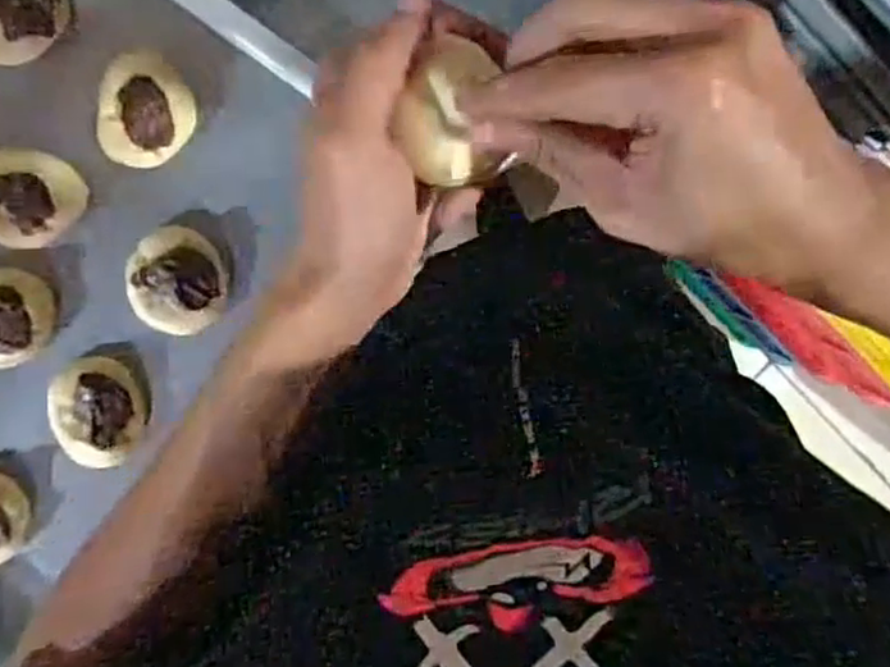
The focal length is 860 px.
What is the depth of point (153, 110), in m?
0.567
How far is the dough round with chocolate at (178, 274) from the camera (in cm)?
59.5
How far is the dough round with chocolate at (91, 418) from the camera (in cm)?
59.4
